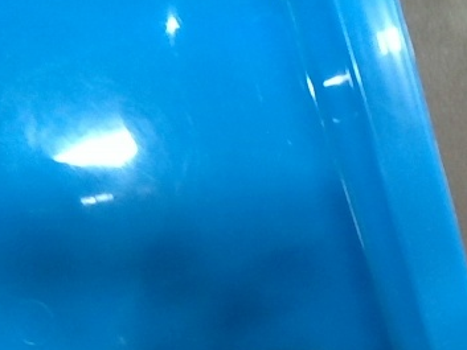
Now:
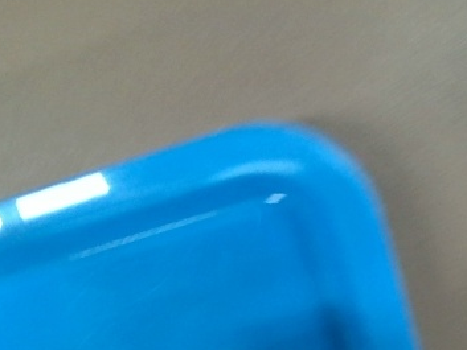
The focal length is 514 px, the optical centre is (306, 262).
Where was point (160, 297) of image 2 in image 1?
[62, 8]
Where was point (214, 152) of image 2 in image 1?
out of view
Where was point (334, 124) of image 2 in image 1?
out of view
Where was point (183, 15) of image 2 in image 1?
out of view
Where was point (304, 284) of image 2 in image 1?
out of view
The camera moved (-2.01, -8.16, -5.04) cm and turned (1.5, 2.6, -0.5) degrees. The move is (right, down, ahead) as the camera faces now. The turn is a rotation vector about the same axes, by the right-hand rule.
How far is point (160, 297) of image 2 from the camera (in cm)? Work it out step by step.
Same point in image 1: (62, 8)
Lens distortion: small
Without the rotation = (62, 8) rotated by (-1.5, -2.6, 0.5) degrees = (38, 17)
Parallax in y = 17 - 297 = -280 px
Pixels from centre = 17 - 262 = -245 px
Depth = (focal length × move down - pixels from centre × move ahead) / parallax = (514 × (-8.16) - (-245) × (-5.04)) / (-280) = (-4194.24 - 1234.8) / (-280) = -5429.04 / (-280) = 19.4 cm
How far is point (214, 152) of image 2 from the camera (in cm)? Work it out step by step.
Same point in image 1: out of view, so can't triangulate
Estimated depth ≈ 14.7 cm
